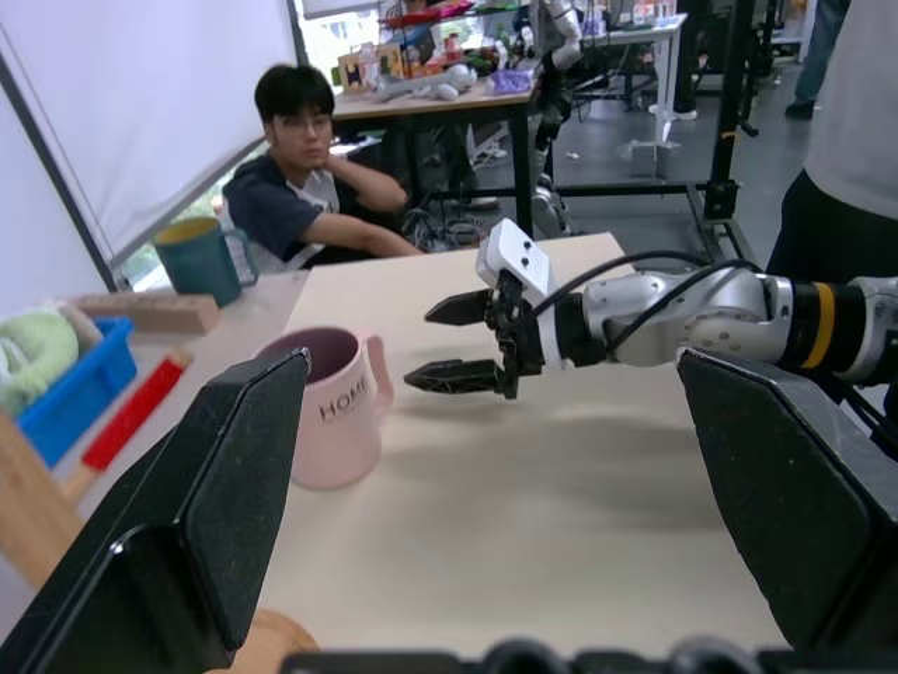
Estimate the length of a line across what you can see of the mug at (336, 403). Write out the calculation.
Actual span ≈ 12.0 cm
Edge pixels: (314, 328), (358, 479)
Span in the image = √((358 − 314)² + (479 − 328)²) = 157 px
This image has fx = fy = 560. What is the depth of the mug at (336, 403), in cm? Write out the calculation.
Depth = focal length × actual span / span in the image = 560 × 12.0 / 157 = 42.8 cm
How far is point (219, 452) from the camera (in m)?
0.07
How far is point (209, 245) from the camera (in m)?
0.78
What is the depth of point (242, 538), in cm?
7.2
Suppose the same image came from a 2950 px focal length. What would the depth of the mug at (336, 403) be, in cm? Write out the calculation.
Depth = focal length × actual span / span in the image = 2950 × 12.0 / 157 = 225.5 cm
